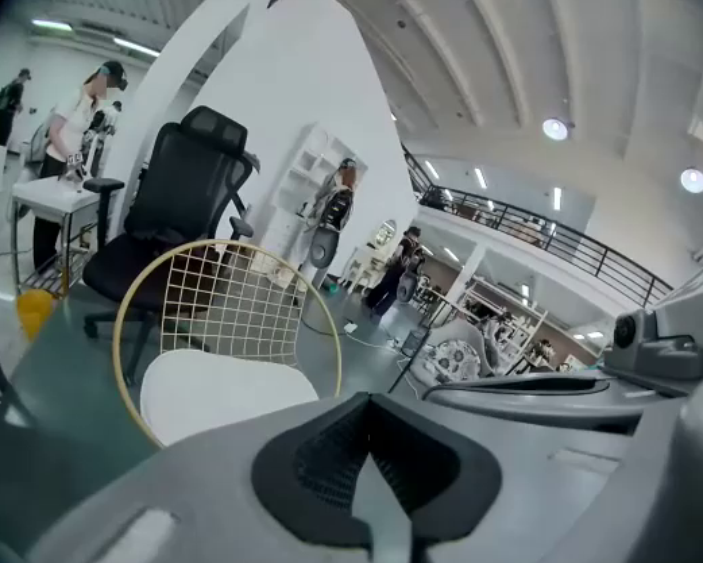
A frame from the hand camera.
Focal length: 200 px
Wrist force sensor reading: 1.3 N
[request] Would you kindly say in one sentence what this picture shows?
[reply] The picture shows a bright, high-ceilinged workspace with chairs, tables, shelves and several people, seen from behind a grey and black gripper.
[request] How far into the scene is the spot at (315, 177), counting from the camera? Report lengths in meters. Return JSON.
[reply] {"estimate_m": 2.55}
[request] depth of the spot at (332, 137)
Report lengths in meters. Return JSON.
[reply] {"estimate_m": 2.40}
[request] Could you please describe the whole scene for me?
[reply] This is a wide-angle, tilted view of a large white indoor space with a green floor, where several people are standing, some wearing headsets and backpack-like gear. In front are a round gold-framed chair with a white seat and a black mesh office chair, with white shelves and a railed upper level further back. Grey and black parts of the gripper fill the bottom of the view.
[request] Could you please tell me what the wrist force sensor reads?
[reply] The wrist force sensor reads 1.3 N.
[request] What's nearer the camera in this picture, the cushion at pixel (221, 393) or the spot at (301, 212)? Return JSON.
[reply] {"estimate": "cushion at pixel (221, 393)"}
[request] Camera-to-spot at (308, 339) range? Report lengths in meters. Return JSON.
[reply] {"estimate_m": 1.66}
